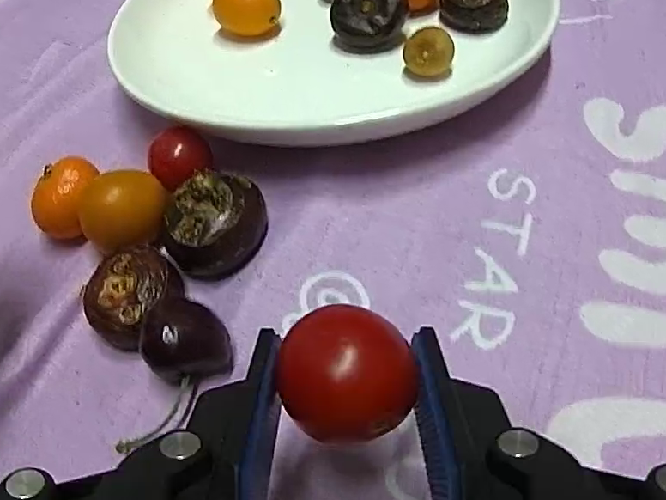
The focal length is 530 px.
Would you say the glossy red tomato @ 348,373 is narrower than 67 mm?
a) No
b) Yes
Answer:
b
Okay, so there's the oval white plate @ 273,98. Is the glossy red tomato @ 348,373 farther from the camera than that, or closer?
a) closer
b) farther
Answer:
a
Moving the oval white plate @ 273,98 toward the glossy red tomato @ 348,373: up or down, as seen in the picture?
a) down
b) up
Answer:
a
